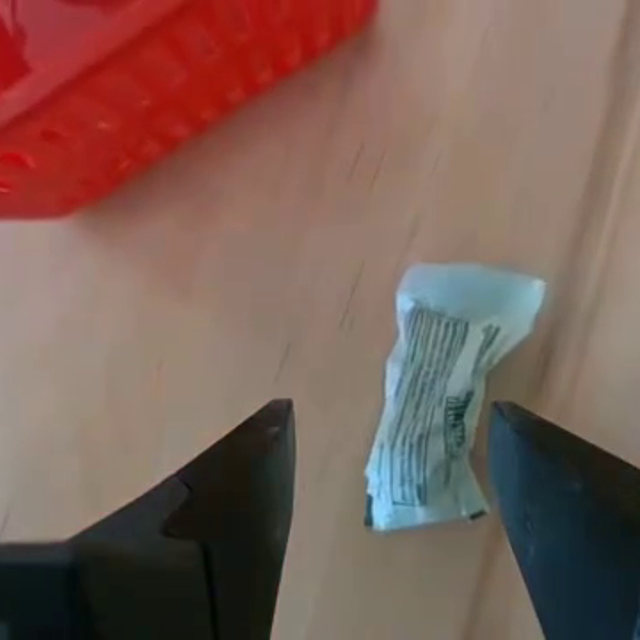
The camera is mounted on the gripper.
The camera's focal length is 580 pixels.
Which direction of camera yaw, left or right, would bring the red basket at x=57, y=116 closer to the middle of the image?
left

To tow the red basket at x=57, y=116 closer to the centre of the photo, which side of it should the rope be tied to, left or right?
right

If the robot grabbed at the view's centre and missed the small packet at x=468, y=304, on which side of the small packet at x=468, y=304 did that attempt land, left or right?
left

